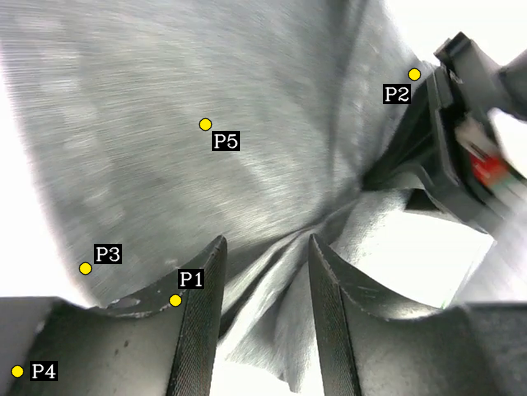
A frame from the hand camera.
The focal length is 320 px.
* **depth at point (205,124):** 0.168 meters.
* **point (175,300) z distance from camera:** 0.078 meters.
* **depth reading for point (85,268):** 0.147 meters.
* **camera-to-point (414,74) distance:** 0.248 meters.
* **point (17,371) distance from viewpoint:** 0.032 meters.
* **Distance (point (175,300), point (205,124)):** 0.111 meters.
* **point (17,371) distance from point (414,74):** 0.280 meters.
